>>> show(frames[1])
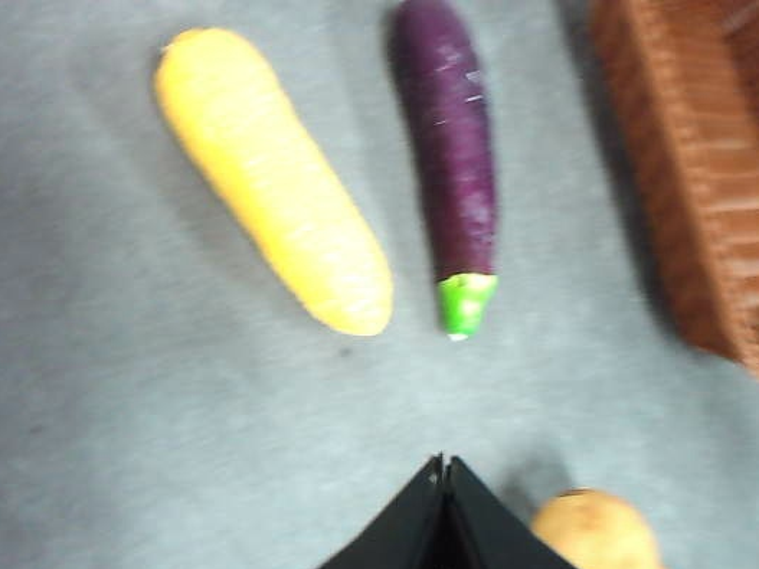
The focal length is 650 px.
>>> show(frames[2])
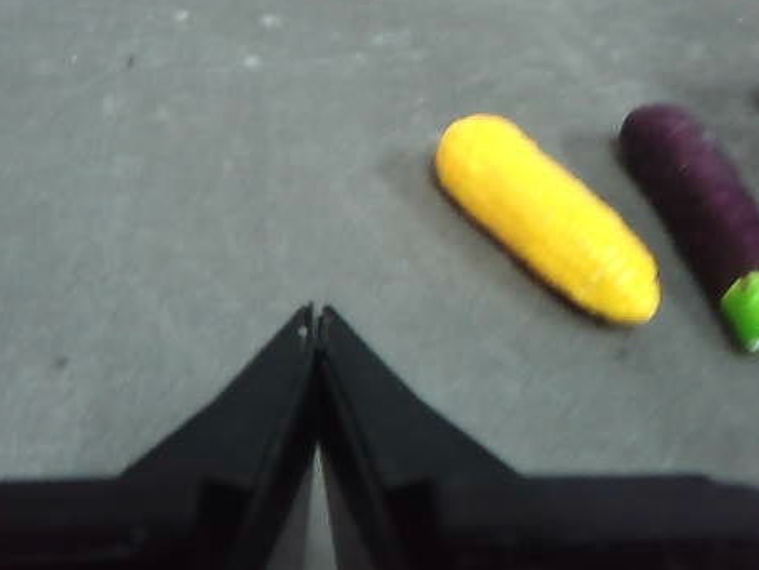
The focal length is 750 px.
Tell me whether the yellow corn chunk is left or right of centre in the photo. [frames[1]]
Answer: left
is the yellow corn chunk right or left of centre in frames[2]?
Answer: right
